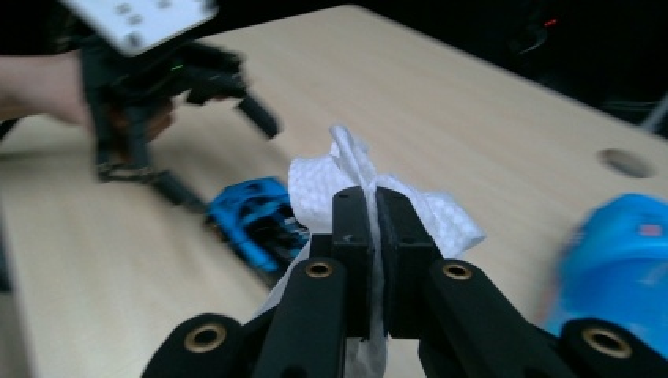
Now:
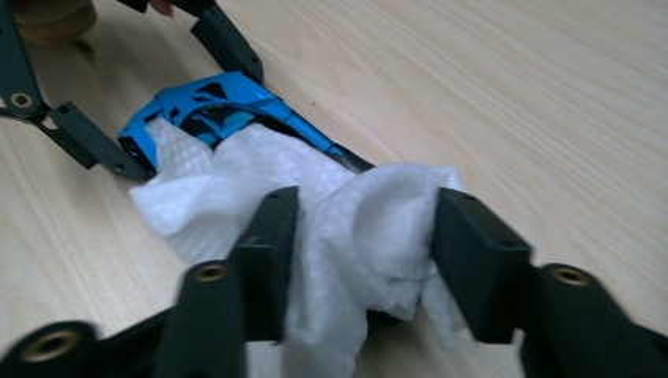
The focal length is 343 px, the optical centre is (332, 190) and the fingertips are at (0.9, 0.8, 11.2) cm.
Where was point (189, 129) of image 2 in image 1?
[243, 212]
